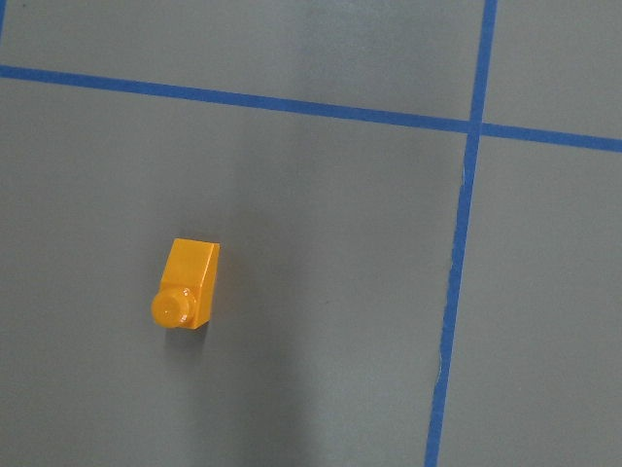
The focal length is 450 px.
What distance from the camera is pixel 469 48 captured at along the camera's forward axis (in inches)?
14.30

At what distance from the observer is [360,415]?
359 mm

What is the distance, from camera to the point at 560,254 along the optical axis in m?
0.358

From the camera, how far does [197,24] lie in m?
0.369

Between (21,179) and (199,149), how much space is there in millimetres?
149

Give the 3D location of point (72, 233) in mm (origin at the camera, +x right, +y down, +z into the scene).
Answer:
(-196, 2, 367)

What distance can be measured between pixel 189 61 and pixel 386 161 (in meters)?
0.181

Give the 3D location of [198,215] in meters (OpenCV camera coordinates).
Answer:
(-0.092, -0.013, 0.366)

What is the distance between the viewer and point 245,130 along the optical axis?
1.201 feet

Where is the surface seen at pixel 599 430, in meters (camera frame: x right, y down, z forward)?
(0.228, 0.157, 0.355)

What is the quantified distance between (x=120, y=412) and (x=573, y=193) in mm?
404

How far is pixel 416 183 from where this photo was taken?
36.2cm

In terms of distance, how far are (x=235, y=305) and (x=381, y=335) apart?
0.120m

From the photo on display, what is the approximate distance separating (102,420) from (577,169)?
433mm

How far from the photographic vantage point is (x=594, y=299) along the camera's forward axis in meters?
0.357

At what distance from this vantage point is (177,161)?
0.367 metres

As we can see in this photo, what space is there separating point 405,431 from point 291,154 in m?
0.240

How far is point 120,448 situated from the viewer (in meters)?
0.363
